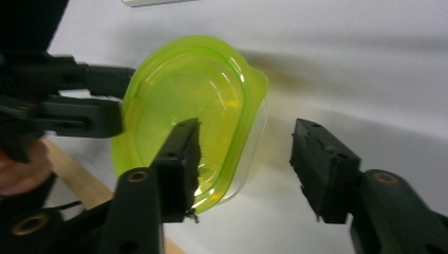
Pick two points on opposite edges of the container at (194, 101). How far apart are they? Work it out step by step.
Physical span ~ 9.8 cm
Edges: (128, 88), (255, 149)
Span in pixels = sqrt((255 - 128)**2 + (149 - 88)**2) = 141 px
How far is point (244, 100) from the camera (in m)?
0.098
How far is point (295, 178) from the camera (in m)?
0.148
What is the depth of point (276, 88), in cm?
16.8
